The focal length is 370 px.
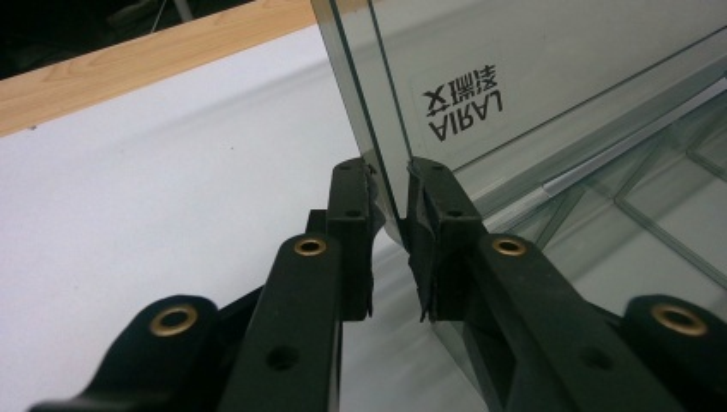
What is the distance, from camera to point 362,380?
4.63 inches

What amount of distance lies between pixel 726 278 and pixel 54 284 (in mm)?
247

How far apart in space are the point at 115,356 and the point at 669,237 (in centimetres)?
17.6

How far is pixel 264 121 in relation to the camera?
0.19 m

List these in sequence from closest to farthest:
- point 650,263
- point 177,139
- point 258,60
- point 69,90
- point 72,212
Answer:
point 650,263, point 72,212, point 177,139, point 258,60, point 69,90

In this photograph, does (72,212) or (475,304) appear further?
(72,212)

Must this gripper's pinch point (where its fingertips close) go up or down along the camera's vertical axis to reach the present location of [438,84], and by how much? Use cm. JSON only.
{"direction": "up", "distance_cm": 3.4}

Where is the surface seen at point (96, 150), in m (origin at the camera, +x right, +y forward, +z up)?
(-0.132, 0.183, 0.028)

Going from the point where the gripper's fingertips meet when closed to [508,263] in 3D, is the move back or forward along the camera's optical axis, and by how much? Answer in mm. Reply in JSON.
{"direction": "back", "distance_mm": 42}

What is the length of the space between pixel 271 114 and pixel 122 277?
102 mm

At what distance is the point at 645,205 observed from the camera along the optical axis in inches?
5.90

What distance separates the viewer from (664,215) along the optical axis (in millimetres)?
147

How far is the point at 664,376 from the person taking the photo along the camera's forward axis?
0.05 metres

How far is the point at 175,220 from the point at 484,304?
13.2 centimetres

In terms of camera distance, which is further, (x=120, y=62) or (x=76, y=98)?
(x=120, y=62)

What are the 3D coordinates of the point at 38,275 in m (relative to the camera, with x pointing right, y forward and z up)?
(-0.126, 0.143, -0.027)

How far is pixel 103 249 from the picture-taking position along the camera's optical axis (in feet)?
0.49

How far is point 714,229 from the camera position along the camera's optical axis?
0.471 ft

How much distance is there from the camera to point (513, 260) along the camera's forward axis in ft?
0.23

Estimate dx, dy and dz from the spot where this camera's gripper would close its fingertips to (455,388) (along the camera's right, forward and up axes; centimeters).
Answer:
(1.9, 0.3, -5.5)

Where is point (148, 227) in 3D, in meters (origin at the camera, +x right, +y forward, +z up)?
(-0.090, 0.155, -0.009)

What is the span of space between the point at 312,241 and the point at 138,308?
97mm

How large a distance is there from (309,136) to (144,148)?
81 mm

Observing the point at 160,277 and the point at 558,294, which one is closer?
the point at 558,294

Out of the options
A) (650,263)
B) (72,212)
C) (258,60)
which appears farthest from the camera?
(258,60)

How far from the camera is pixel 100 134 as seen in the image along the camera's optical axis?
0.621ft

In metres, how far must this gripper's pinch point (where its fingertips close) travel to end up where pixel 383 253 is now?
0.04
